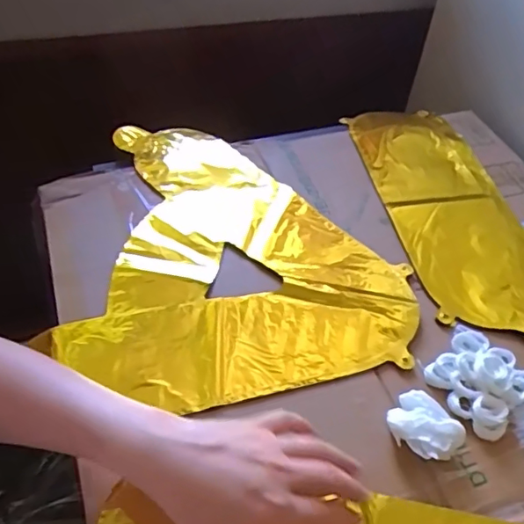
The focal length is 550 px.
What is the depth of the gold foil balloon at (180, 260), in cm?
54.8
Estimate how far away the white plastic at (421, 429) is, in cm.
42.8
